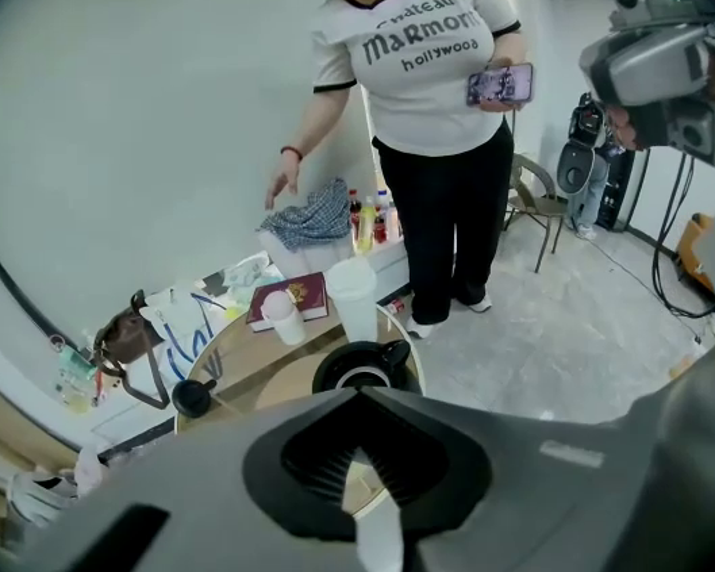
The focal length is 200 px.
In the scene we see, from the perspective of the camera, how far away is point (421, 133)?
43.4 centimetres

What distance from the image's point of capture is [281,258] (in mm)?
709

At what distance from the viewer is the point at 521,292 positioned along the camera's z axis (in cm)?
106.1

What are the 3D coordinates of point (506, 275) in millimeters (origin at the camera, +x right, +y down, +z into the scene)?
(985, -75, 1190)

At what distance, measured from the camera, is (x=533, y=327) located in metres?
0.874

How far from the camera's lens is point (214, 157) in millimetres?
544

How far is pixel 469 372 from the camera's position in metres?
0.795

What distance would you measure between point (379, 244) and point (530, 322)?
913mm

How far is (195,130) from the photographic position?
1.522ft

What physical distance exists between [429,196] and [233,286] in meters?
0.748

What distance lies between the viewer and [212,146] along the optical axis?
0.524m

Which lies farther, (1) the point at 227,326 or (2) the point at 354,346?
(1) the point at 227,326

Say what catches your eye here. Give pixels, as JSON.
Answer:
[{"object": "black teapot", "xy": [379, 356]}]

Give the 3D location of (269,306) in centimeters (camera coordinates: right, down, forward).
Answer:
(-19.6, 4.5, 43.2)

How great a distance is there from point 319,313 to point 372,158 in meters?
0.731

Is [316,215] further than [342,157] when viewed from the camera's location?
No

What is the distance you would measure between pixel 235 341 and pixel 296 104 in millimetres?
851

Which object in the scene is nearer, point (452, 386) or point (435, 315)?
point (452, 386)
